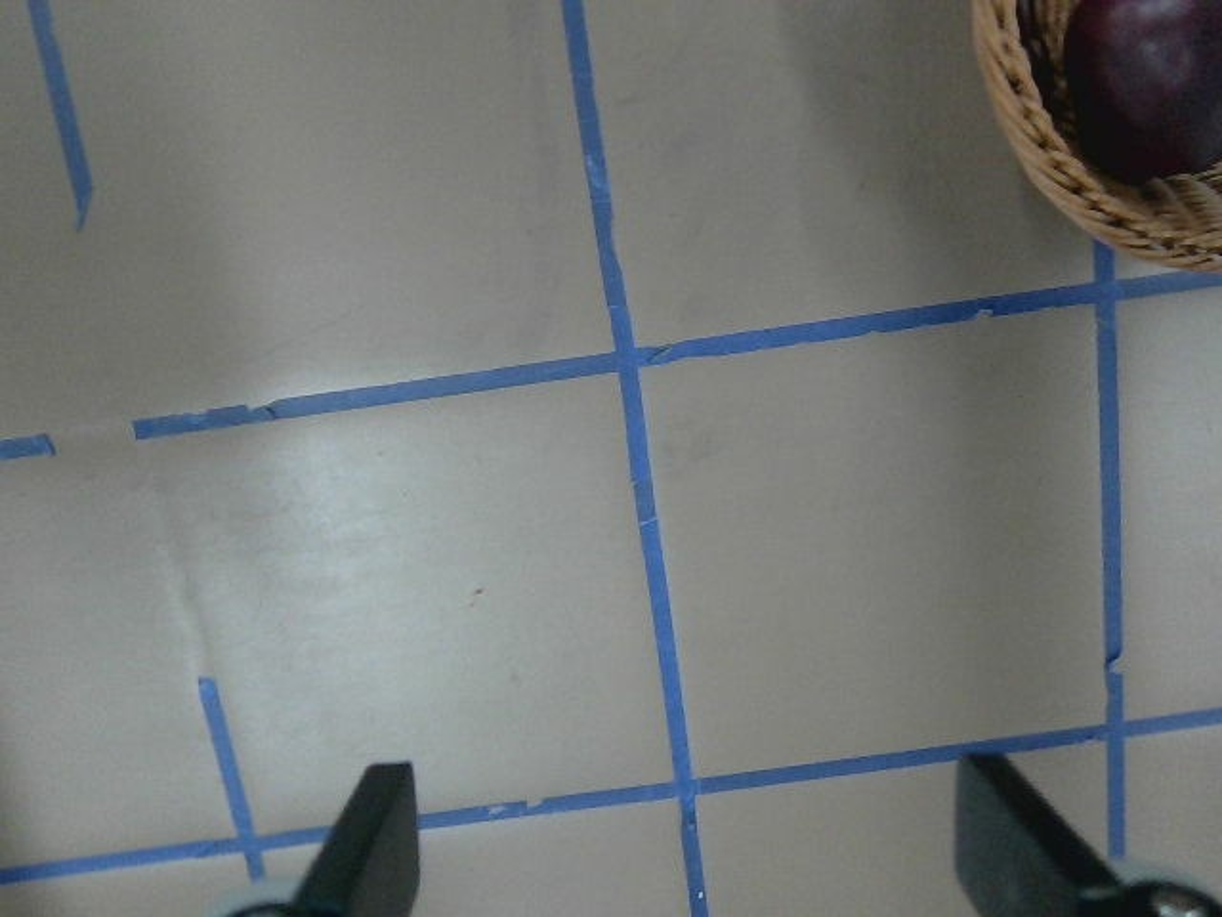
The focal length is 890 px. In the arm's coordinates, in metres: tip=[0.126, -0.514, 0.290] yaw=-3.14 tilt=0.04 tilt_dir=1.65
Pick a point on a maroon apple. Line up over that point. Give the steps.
Maroon apple: pixel (1142, 58)
Spot straight below the gripper: (638, 487)
Gap right in the image ≈ 0.205 m
Gap up in the image ≈ 0.184 m
Image right, in the arm's axes = (cos(yaw), sin(yaw)) = (cos(-3.14), sin(-3.14)) = (-1.000, -0.002)
Image up, in the arm's axes = (-sin(yaw), cos(yaw)) = (0.002, -1.000)
Move = gap right × image right + gap up × image up = 0.205 × (-1.000, -0.002) + 0.184 × (0.002, -1.000) = (-0.205, -0.184) m
Target = tip + move = (0.126, -0.514) + (-0.205, -0.184) = (-0.079, -0.698) m
Length of the move = √((-0.205)² + (-0.184)²) = 0.275 m
Already lined up (within 0.02 m)? 0.275 ≥ 0.02, so no
